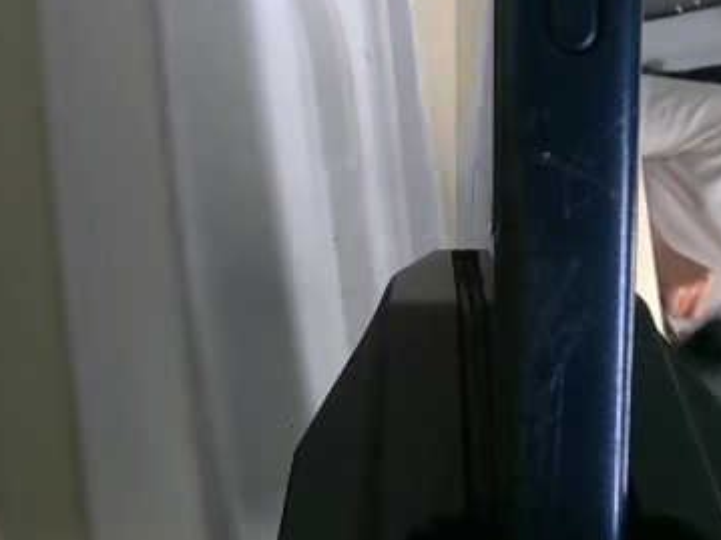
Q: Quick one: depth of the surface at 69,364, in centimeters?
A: About 12.9 cm.
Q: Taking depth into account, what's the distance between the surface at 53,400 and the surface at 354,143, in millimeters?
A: About 120 mm.
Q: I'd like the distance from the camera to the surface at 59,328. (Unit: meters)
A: About 0.128 m.
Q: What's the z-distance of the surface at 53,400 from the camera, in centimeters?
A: About 12.5 cm.
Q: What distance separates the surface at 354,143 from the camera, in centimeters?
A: About 22.2 cm.
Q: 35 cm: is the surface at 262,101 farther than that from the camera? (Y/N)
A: N.
